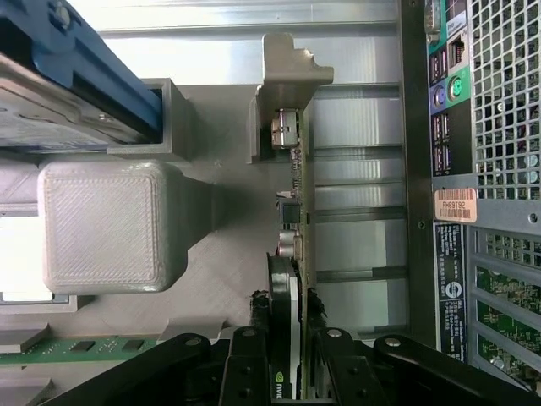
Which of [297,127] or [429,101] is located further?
[429,101]

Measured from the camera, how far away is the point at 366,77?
0.214 m

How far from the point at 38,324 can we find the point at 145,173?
19.4 centimetres

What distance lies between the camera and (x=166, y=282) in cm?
7.2

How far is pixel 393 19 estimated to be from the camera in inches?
8.40

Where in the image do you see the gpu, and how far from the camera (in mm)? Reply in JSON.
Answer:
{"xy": [295, 194], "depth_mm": 146}

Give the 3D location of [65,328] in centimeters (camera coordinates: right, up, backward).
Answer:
(-12.7, -7.6, -20.5)

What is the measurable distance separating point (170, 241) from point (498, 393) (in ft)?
0.268

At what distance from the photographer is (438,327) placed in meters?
0.205

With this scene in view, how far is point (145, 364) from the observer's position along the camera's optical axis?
3.44 inches

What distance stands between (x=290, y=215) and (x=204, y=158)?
9.0cm

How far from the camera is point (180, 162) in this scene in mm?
208

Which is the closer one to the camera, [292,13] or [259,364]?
[259,364]

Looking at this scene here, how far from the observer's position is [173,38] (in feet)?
0.692

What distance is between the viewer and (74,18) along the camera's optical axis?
0.298 feet

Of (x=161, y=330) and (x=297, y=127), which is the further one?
(x=161, y=330)

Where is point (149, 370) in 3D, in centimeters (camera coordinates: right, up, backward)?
(-3.1, -4.2, -8.5)

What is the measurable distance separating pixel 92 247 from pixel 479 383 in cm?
9.5
